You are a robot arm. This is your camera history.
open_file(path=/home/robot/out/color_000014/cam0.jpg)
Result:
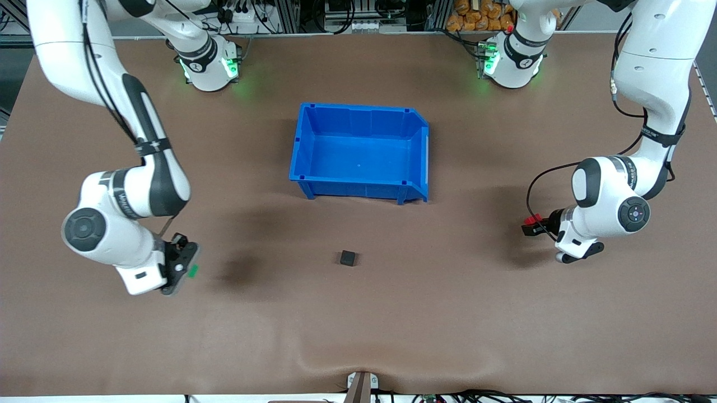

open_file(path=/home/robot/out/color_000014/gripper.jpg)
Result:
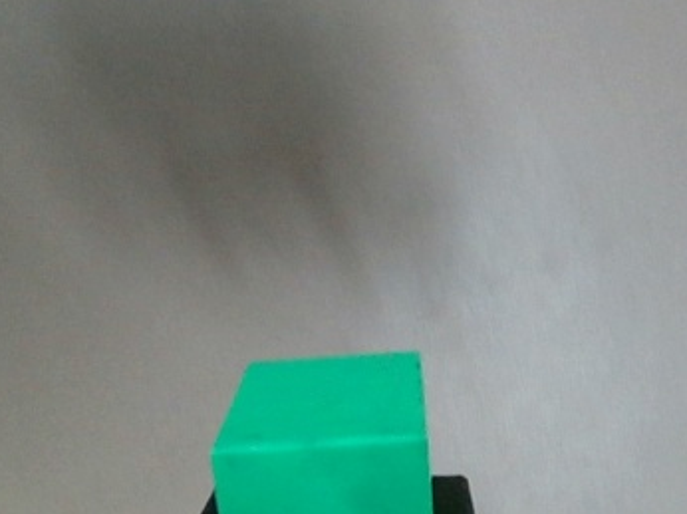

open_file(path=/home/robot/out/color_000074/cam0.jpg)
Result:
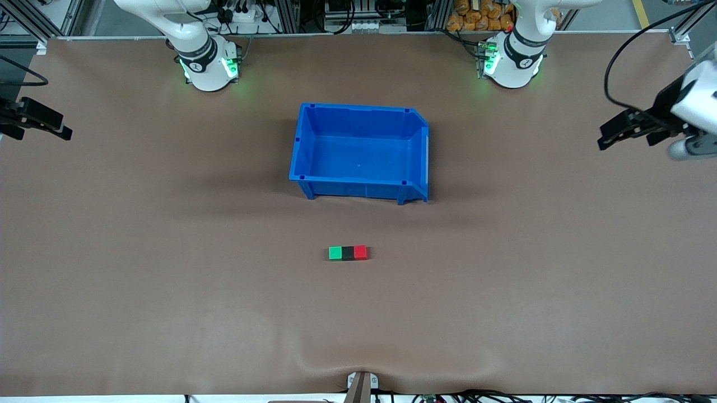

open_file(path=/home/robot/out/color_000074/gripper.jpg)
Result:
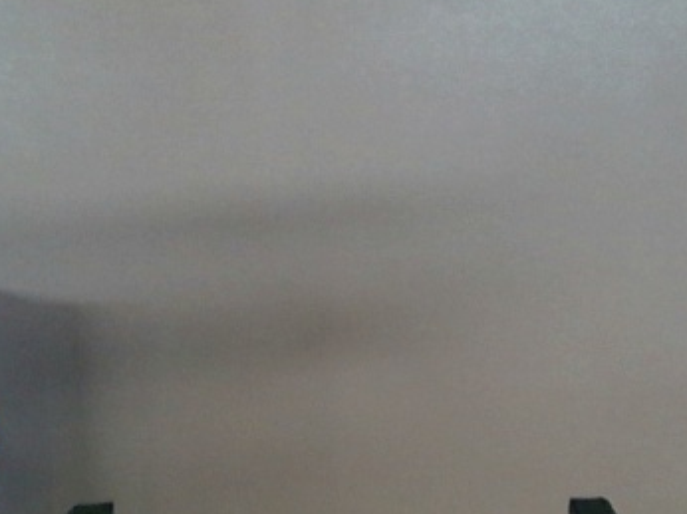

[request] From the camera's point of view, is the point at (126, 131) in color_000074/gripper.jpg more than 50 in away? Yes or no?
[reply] No.
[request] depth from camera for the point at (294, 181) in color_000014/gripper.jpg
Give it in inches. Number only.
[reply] 10.8
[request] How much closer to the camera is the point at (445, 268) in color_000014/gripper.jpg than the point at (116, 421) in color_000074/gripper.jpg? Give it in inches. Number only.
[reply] 16.2
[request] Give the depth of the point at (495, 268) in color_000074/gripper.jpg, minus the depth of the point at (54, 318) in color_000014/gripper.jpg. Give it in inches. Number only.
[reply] 12.8
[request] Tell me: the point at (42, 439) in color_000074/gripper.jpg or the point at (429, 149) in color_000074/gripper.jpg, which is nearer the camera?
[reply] point at (429, 149) in color_000074/gripper.jpg
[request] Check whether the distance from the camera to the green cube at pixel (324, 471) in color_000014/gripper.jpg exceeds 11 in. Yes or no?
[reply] No.
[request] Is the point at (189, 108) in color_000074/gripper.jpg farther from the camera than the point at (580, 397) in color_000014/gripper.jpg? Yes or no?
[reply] Yes.
